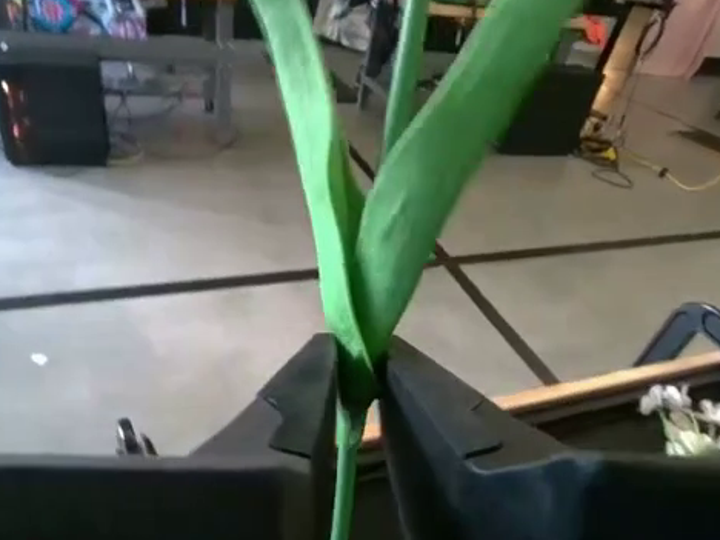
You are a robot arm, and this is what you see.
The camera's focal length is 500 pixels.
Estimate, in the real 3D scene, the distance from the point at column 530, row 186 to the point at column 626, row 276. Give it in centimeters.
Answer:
~90.9 centimeters
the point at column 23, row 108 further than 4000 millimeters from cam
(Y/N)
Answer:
N
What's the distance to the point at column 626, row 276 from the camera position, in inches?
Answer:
~98.0 inches
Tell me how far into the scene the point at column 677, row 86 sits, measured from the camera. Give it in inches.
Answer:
~218.7 inches
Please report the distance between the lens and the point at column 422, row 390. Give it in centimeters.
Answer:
~7.8 centimeters
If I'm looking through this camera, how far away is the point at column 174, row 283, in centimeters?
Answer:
~184.6 centimeters
